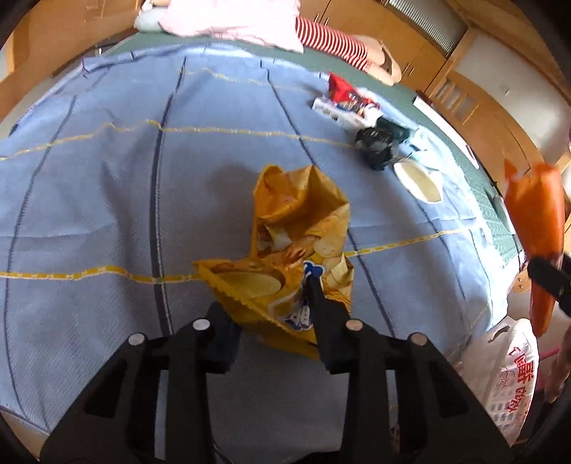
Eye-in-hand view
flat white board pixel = Can't see any flat white board.
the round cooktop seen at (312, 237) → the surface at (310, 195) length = No round cooktop in view.
